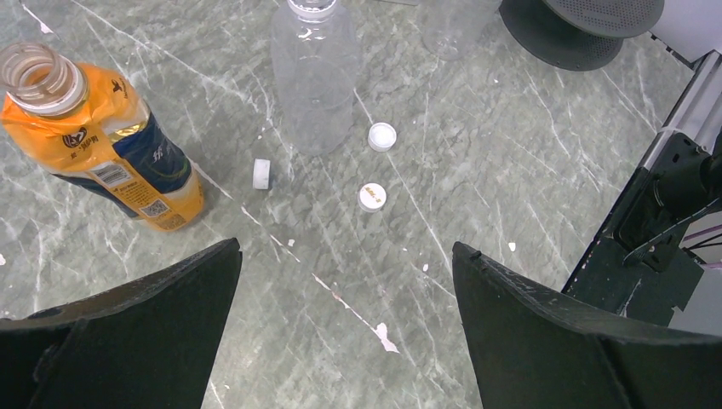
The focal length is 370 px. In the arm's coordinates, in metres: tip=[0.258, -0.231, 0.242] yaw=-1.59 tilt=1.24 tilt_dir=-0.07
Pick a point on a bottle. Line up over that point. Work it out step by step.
Bottle: pixel (76, 117)
Going straight down, the gripper lands at: (316, 302)
Error right in the image ~ -0.134 m
Error up in the image ~ 0.068 m
Image right, in the arm's axes = (cos(yaw), sin(yaw)) = (cos(-1.59), sin(-1.59)) = (-0.019, -1.000)
Image up, in the arm's axes = (-sin(yaw), cos(yaw)) = (1.000, -0.019)
Move = error right * image right + error up * image up = -0.134 * (-0.019, -1.000) + 0.068 * (1.000, -0.019) = (0.071, 0.133) m
New position = tip + move = (0.258, -0.231) + (0.071, 0.133) = (0.329, -0.098) m
Length of the move = sqrt(0.071**2 + 0.133**2) = 0.151 m
Lined up already (within 0.02 m)? 0.151 >= 0.02, so no
